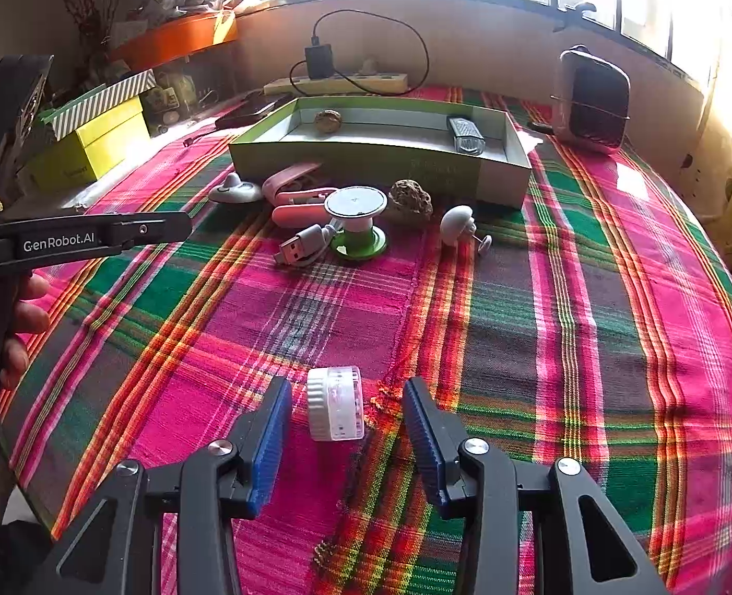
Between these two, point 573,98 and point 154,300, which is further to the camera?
point 573,98

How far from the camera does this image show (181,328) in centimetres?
15.4

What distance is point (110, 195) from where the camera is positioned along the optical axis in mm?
292

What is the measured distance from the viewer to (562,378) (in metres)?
0.128

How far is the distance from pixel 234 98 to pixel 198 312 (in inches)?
24.88

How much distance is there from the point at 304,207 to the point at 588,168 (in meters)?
0.322

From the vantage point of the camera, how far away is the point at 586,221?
20.8cm

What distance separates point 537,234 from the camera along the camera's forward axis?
0.194m

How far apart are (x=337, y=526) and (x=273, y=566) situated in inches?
1.14

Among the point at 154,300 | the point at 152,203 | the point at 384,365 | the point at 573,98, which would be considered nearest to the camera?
the point at 384,365

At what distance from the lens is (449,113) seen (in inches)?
11.79

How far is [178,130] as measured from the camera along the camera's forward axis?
0.437 m

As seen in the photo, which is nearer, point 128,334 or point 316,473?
point 316,473

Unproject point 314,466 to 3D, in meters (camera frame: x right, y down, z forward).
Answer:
(-0.019, 0.064, 0.109)

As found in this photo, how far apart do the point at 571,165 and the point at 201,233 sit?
0.371 metres

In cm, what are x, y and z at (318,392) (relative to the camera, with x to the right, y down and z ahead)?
(-1.6, 3.1, 10.2)

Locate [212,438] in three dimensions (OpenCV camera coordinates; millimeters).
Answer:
(-65, 60, 115)

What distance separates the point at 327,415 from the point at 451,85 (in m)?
0.644

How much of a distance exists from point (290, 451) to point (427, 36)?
67.2 cm

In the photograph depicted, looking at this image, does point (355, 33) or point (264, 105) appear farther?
point (355, 33)

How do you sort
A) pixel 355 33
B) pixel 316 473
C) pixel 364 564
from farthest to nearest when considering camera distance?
pixel 355 33 → pixel 316 473 → pixel 364 564

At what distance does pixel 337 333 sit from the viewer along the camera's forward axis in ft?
0.493

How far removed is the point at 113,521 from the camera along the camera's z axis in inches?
1.61
